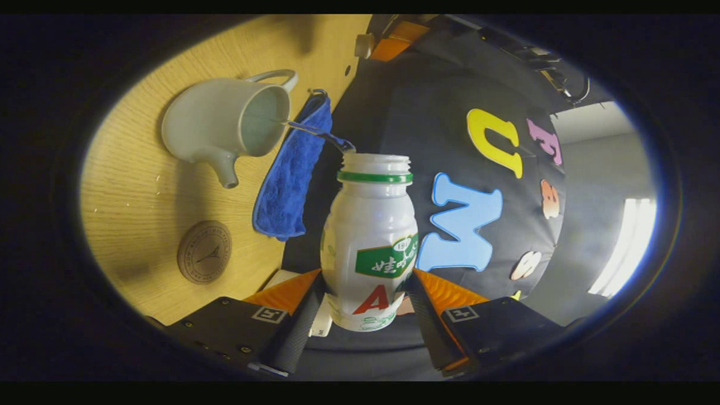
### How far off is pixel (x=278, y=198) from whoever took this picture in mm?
379 millimetres.

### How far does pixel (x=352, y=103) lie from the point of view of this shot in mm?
647 millimetres.

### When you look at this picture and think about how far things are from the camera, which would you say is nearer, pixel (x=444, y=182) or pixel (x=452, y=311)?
Pixel (x=452, y=311).

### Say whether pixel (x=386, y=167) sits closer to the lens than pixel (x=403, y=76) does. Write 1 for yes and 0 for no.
1

